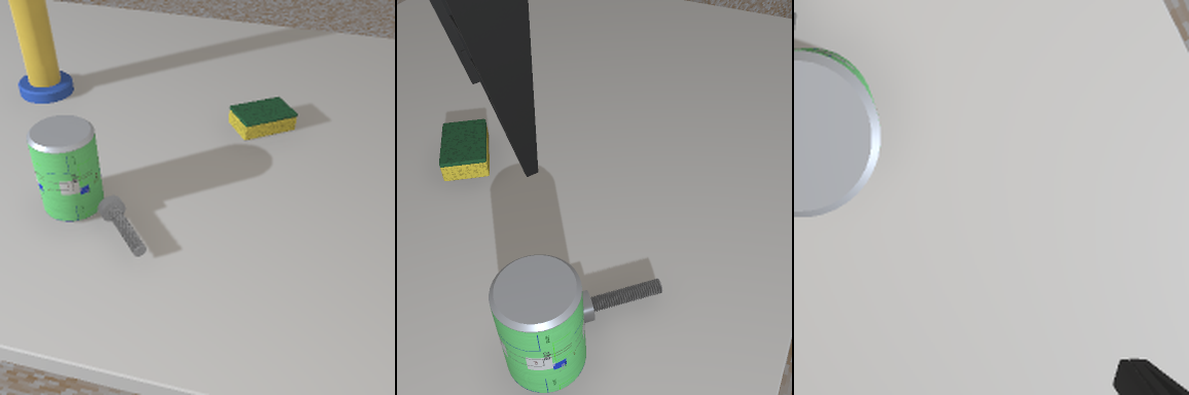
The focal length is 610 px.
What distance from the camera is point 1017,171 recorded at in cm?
40.5

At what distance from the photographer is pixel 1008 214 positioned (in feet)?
1.35

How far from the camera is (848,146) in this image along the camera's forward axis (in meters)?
0.27

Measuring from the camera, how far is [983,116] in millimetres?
392

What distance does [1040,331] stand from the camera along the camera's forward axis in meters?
0.44

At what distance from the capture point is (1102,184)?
1.373ft

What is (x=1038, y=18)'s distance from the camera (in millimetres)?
385

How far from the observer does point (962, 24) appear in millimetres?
376
